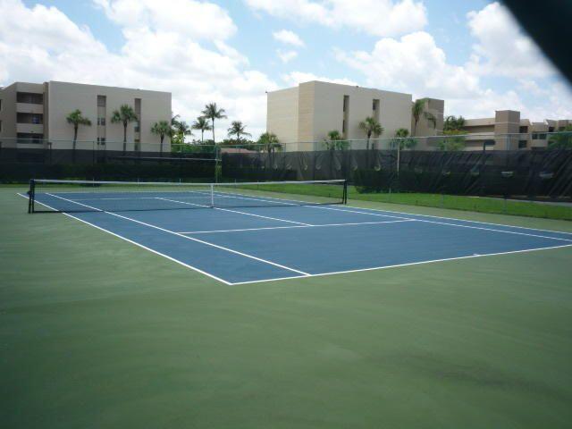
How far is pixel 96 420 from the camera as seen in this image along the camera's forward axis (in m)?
3.09

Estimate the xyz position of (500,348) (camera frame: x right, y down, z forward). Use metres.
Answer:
(1.81, 1.12, 4.56)

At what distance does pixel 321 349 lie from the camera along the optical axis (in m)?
4.45

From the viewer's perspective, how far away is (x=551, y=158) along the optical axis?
1684 cm

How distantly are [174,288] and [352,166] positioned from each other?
19373mm

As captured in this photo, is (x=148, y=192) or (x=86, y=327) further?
(x=148, y=192)

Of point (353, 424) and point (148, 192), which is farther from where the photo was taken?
point (148, 192)

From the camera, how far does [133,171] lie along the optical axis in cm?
3088

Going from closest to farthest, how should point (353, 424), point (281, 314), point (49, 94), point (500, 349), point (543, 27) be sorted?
point (543, 27)
point (353, 424)
point (500, 349)
point (281, 314)
point (49, 94)

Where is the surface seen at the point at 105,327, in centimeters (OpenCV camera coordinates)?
(-163, 102, 490)

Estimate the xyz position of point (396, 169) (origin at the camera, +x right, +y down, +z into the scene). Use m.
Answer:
(4.67, -1.91, 22.98)

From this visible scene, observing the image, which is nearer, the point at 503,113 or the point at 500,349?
the point at 500,349

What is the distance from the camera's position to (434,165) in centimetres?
2111

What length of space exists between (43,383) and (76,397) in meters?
0.36

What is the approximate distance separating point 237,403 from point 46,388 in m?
1.27

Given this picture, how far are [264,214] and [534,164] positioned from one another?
8880 mm

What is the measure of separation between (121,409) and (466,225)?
12.1 meters

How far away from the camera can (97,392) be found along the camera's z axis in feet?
11.4

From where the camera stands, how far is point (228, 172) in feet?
109

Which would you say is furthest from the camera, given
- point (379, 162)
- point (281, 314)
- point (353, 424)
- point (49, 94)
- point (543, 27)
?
point (49, 94)

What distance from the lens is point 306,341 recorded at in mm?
4645

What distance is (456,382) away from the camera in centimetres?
379

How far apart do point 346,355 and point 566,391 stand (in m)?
1.56
